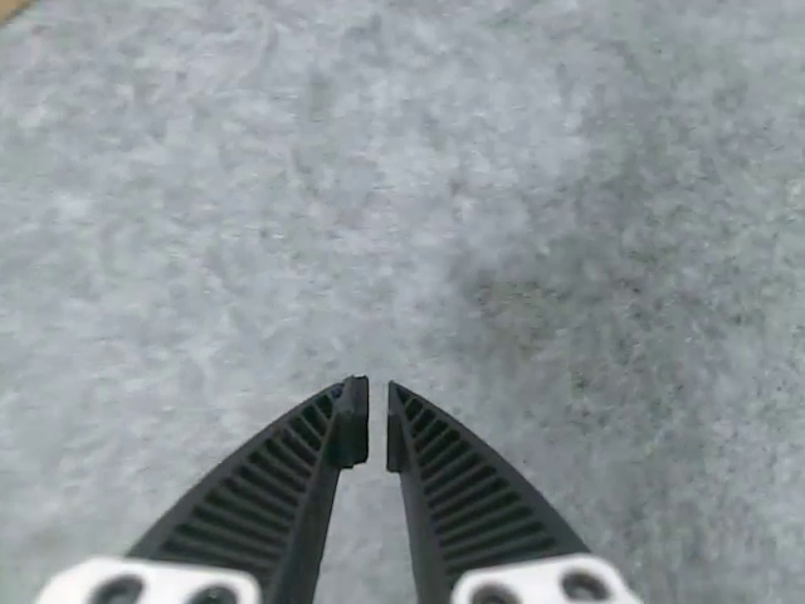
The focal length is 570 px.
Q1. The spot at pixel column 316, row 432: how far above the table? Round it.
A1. It's 9 centimetres up.

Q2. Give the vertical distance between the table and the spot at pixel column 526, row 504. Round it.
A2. It's 10 centimetres up.

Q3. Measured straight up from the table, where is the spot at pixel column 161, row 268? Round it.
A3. It's 0 centimetres up.

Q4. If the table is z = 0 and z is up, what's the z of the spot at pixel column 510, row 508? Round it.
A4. Its height is 10 centimetres.

